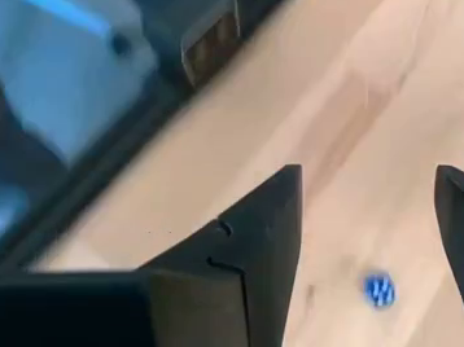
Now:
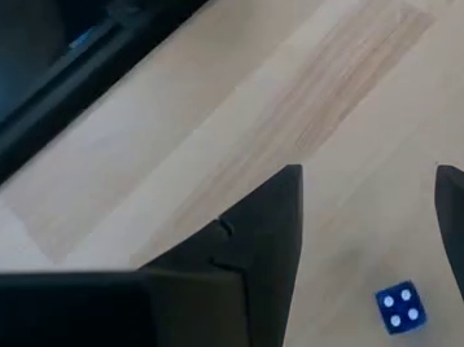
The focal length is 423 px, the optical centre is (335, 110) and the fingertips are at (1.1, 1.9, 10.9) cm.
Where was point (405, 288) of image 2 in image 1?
[384, 279]
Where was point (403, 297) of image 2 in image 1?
[384, 286]
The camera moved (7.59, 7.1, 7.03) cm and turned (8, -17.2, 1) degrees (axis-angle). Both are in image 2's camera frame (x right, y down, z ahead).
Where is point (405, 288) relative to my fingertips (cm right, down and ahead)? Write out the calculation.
Match in image 1: (384, 279)
Lens distortion: small
With the camera's turn undone = (384, 279) rotated by (-8, 17.2, -1) degrees = (535, 370)
Parallax in x = 535 - 405 = 130 px
Pixels from centre = 535 - 335 = 200 px
Depth = (focal length * move right - pixels from centre * move ahead) / parallax = (423 * 7.59 - 200 * 7.03) / 130 = (3210.57 - 1406) / 130 = 1804.57 / 130 = 13.9 cm
Right of the camera = (x - centre x) * depth / focal length = (405 - 335) * 13.9 / 423 = 2.3 cm
Down from the camera = (y - centre y) * depth / focal length = (288 - 110) * 13.9 / 423 = 5.8 cm
Offset = (right, down, depth) - fingertips = (2.3, 5.8, 13.9) - (1.1, 1.9, 10.9) = (1.2, 3.9, 3.0) cm
Between the fingers? no
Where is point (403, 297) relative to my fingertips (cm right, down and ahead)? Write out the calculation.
Match in image 1: (384, 286)
Lens distortion: small
With the camera's turn undone = (384, 286) rotated by (-8, 17.2, -1) degrees = (536, 379)
Parallax in x = 536 - 403 = 133 px
Pixels from centre = 536 - 335 = 201 px
Depth = (focal length * move right - pixels from centre * move ahead) / parallax = (423 * 7.59 - 201 * 7.03) / 133 = (3210.57 - 1413.03) / 133 = 1797.54 / 133 = 13.5 cm
Right of the camera = (x - centre x) * depth / focal length = (403 - 335) * 13.5 / 423 = 2.2 cm
Down from the camera = (y - centre y) * depth / focal length = (297 - 110) * 13.5 / 423 = 6.0 cm
Offset = (right, down, depth) - fingertips = (2.2, 6.0, 13.5) - (1.1, 1.9, 10.9) = (1.1, 4.1, 2.6) cm
Between the fingers? no
